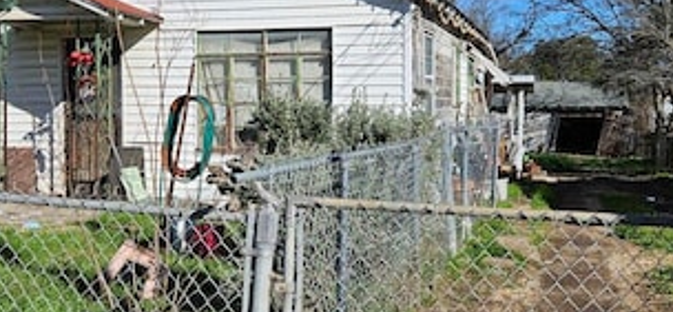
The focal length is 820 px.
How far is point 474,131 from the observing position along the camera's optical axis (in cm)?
998

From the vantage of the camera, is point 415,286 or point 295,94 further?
point 295,94

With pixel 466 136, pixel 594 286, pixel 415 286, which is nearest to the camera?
pixel 415 286

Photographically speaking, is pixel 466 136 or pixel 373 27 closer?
pixel 466 136

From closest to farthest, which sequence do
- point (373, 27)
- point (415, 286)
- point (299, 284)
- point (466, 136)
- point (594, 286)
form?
point (299, 284)
point (415, 286)
point (594, 286)
point (466, 136)
point (373, 27)

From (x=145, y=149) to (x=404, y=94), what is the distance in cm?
388

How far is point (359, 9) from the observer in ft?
37.0

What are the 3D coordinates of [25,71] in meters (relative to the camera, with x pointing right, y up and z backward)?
(-4.68, 1.27, -12.03)

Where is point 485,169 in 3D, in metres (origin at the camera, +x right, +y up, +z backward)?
(2.11, -0.19, -11.86)

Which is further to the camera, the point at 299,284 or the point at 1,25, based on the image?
the point at 1,25

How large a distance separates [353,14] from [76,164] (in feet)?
15.3

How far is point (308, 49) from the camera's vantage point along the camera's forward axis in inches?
453

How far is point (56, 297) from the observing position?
5.65 metres

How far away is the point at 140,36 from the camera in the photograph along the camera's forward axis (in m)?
11.9

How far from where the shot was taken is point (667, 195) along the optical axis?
16.1 m

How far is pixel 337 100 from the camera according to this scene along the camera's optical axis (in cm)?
1147

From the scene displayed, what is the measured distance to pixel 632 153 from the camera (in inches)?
1322

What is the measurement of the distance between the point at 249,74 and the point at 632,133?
25.9 m

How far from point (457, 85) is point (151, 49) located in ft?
21.6

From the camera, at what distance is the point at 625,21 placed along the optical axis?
2537 cm

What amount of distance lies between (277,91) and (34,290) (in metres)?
6.24

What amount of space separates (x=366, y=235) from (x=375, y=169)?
917 millimetres

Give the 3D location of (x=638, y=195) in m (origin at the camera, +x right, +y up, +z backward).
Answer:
(5.69, -0.75, -15.98)
